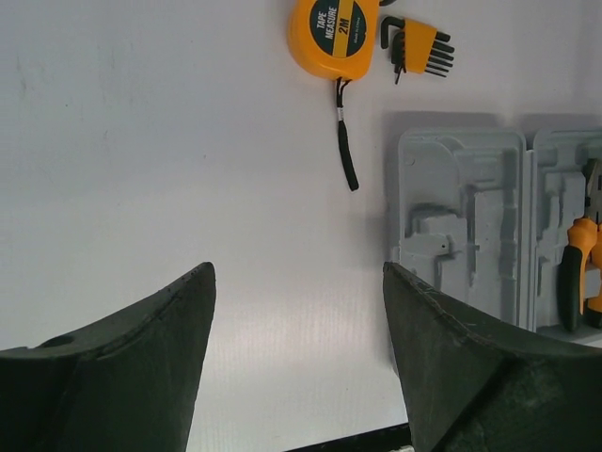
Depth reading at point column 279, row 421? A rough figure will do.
Roughly 28 cm.
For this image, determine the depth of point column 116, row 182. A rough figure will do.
Roughly 23 cm.
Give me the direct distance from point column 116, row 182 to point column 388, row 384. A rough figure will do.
Roughly 26 cm.
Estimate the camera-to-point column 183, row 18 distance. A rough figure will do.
Roughly 23 cm.
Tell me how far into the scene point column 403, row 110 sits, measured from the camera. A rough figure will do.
Roughly 28 cm.
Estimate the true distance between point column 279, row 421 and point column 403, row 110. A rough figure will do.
Roughly 26 cm.
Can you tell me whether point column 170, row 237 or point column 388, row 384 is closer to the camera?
Point column 170, row 237.
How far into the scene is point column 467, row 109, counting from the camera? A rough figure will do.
Roughly 30 cm.
